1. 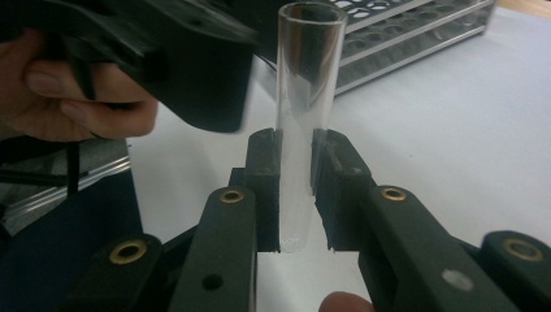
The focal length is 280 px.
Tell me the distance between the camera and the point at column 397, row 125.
25.0 cm
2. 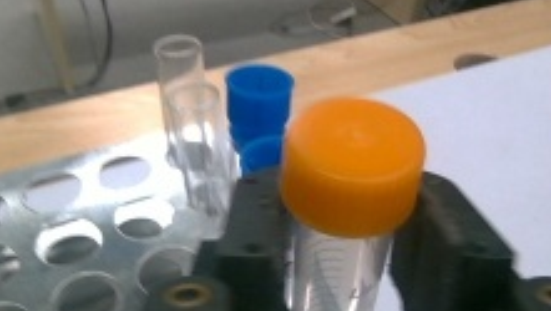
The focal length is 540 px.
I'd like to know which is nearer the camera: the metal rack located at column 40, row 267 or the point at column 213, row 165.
the metal rack located at column 40, row 267
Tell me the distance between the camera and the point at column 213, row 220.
16.7 cm
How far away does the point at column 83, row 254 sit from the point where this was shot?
15.5 cm
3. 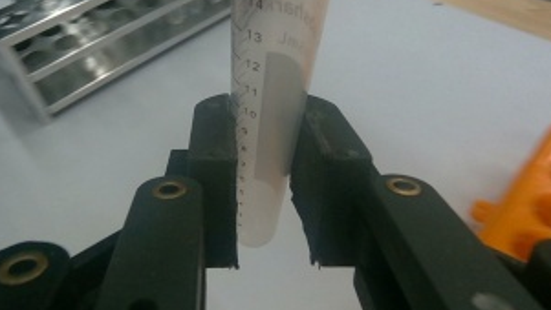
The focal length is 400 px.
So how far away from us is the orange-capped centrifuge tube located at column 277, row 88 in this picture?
7.5 cm
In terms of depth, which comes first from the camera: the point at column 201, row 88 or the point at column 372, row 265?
the point at column 372, row 265
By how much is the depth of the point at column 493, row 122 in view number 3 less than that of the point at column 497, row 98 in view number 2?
9.7 cm
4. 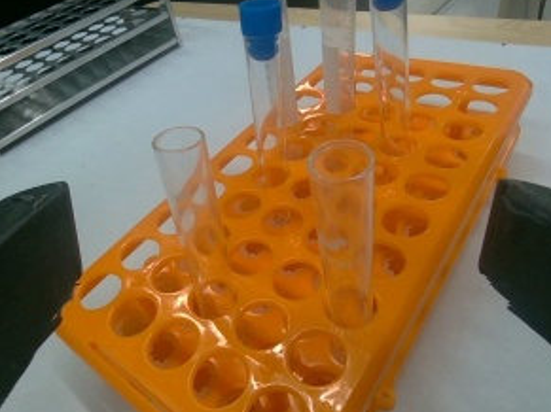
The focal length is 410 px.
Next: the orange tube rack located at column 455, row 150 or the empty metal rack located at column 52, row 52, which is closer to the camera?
the orange tube rack
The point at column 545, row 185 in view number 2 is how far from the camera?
30.1 cm
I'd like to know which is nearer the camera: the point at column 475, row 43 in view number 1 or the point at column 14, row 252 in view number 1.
the point at column 14, row 252 in view number 1
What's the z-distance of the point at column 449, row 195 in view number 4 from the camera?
17.3 cm
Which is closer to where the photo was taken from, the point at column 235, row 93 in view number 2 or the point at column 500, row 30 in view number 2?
the point at column 235, row 93 in view number 2
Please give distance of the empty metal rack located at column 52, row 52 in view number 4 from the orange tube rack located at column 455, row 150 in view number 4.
37.6 cm
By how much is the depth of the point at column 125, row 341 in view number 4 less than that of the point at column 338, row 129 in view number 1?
11.1 cm
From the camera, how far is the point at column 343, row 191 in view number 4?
10.7 cm
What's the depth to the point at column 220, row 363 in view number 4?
13.8 cm
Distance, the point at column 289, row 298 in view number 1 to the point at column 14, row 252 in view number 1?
26.6 cm
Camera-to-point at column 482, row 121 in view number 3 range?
27.4 cm
